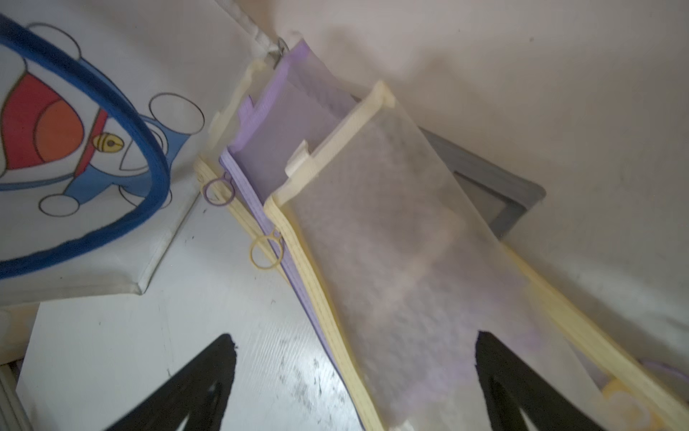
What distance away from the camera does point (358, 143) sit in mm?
157

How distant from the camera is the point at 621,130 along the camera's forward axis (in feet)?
0.46

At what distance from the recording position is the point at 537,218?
151 millimetres

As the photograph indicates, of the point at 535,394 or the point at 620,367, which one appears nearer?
the point at 535,394

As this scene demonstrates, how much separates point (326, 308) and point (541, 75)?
19.7 cm

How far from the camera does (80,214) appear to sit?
0.21 metres

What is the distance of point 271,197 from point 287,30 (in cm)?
17.6

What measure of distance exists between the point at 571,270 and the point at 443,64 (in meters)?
0.15

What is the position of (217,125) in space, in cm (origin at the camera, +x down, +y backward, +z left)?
(-8.1, -24.2, 13.3)

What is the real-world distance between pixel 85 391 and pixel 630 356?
60.0 centimetres

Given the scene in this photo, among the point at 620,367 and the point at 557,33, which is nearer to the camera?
the point at 620,367

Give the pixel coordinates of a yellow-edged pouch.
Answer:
(391, 242)

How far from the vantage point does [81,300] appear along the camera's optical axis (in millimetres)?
376

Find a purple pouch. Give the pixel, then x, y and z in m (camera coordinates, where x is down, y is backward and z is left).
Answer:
(299, 112), at (-0.070, -0.183, 0.038)

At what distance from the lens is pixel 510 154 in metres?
0.16

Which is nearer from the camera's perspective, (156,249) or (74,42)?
(74,42)

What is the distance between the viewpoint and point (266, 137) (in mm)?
192

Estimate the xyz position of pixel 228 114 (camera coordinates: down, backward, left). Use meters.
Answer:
(-0.092, -0.244, 0.123)

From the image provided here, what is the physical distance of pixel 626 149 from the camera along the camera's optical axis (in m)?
0.14
